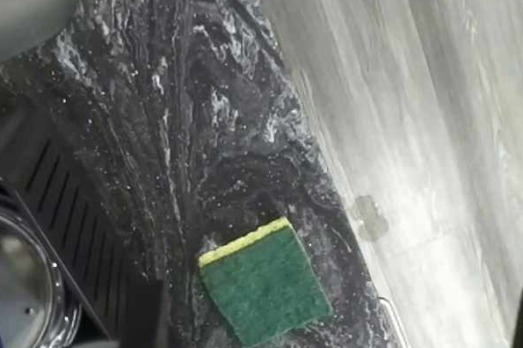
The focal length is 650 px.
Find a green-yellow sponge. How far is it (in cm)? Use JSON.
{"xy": [266, 286], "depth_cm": 45.8}
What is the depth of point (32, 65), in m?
0.394
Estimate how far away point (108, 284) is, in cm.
33.1
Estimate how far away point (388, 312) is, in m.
1.580
